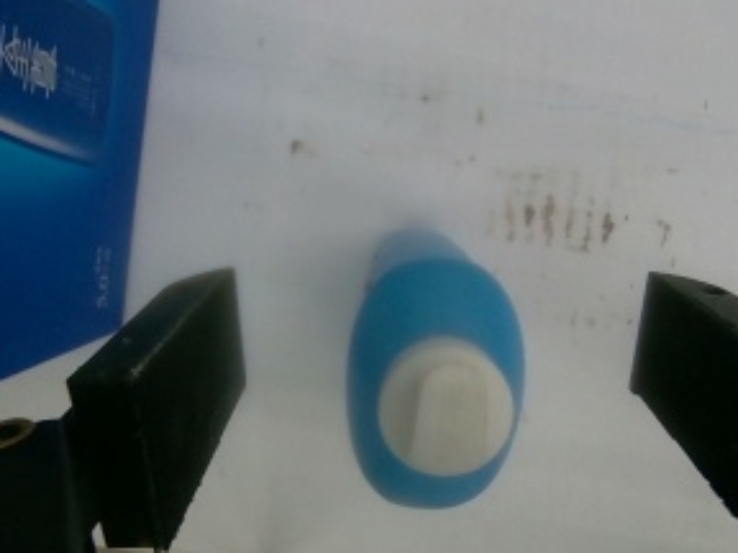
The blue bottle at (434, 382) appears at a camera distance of 0.124 metres.
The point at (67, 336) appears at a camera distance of 0.266 metres.
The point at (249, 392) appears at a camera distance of 0.327 metres.
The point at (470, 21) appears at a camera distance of 0.298 metres.
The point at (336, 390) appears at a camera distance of 0.326 metres.
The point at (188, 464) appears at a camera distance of 0.085 metres.
